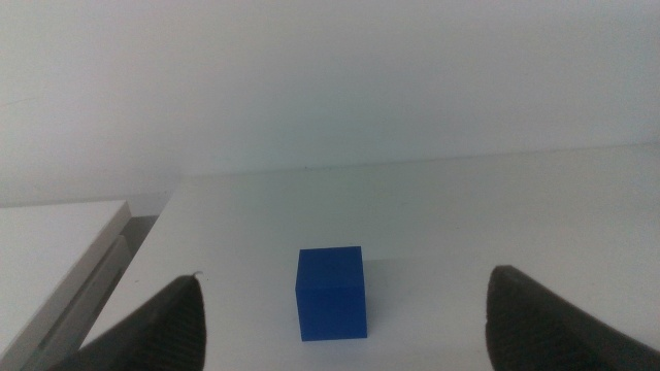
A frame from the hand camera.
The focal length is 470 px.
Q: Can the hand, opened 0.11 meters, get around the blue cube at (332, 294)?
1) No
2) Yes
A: 2
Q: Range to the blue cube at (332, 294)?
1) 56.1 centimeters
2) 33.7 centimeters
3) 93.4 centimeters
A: 2
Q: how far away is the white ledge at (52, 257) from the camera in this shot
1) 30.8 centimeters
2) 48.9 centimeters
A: 2
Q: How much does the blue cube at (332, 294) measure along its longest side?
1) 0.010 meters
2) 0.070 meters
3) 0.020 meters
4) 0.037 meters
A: 2
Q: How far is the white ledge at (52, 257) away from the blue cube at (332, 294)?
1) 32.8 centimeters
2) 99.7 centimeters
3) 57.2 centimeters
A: 1
